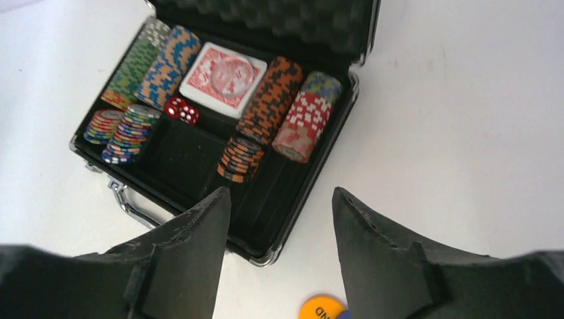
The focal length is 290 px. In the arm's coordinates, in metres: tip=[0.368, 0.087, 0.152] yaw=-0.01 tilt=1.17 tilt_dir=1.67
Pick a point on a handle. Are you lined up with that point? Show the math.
Handle: pixel (124, 204)
Spot straight below the gripper: (319, 213)
Error right in the image ≈ -0.227 m
Error up in the image ≈ 0.014 m
Image right, in the arm's axes = (cos(yaw), sin(yaw)) = (cos(-0.01), sin(-0.01)) = (1.000, -0.010)
Image up, in the arm's axes = (-sin(yaw), cos(yaw)) = (0.010, 1.000)
Move = error right · image right + error up · image up = -0.227 · (1.000, -0.010) + 0.014 · (0.010, 1.000) = (-0.227, 0.016) m
Target = tip + move = (0.368, 0.087) + (-0.227, 0.016) = (0.141, 0.103) m
Distance to move = √((-0.227)² + 0.016²) = 0.228 m
Lined up (within 0.02 m)? 0.228 ≥ 0.02, so no
